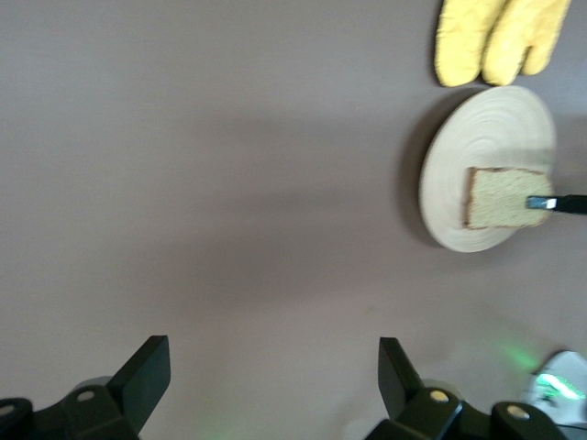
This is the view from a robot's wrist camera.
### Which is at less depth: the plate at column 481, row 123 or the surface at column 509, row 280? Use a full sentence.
Of the plate at column 481, row 123 and the surface at column 509, row 280, nearest the camera position is the plate at column 481, row 123.

